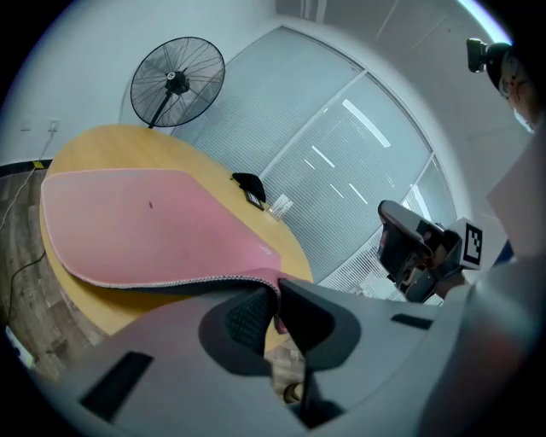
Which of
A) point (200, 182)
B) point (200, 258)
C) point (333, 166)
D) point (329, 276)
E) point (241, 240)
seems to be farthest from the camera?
point (329, 276)

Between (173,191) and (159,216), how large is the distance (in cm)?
9.8

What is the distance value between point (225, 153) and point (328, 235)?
1.079 m

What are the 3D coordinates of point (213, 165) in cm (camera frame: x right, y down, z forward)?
(-33.8, -31.0, 66.7)

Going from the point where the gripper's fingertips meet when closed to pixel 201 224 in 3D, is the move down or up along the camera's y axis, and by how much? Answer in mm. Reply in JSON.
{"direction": "up", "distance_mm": 42}

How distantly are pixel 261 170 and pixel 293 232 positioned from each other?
557 mm

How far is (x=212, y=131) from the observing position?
90.9 centimetres

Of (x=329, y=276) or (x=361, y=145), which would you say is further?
(x=329, y=276)

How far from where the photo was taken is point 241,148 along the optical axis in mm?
931

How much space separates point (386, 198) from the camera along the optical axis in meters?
0.879

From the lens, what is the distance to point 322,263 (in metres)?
1.076

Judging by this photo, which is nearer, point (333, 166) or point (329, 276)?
point (333, 166)

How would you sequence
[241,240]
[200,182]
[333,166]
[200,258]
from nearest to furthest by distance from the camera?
[200,258] < [241,240] < [200,182] < [333,166]

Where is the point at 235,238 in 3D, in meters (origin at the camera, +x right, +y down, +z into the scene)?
(-0.088, 0.046, 0.299)

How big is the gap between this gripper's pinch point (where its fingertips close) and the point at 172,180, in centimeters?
34.5

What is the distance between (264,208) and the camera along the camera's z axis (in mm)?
749

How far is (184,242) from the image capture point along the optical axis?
18.2 cm

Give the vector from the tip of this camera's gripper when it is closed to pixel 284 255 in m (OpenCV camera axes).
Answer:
(0.032, 0.071, 0.319)

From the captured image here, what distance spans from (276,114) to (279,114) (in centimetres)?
2.0

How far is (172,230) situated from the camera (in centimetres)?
17.9

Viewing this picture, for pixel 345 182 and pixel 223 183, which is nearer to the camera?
pixel 223 183

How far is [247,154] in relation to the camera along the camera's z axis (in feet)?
3.074

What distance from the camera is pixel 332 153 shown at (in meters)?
0.868

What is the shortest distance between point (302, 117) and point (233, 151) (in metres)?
0.606

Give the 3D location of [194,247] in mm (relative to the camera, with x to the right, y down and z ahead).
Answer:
(-129, 46, 192)

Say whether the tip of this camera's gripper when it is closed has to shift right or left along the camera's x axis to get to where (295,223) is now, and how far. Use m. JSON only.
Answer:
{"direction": "right", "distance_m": 0.175}

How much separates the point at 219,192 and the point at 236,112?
88.9 centimetres
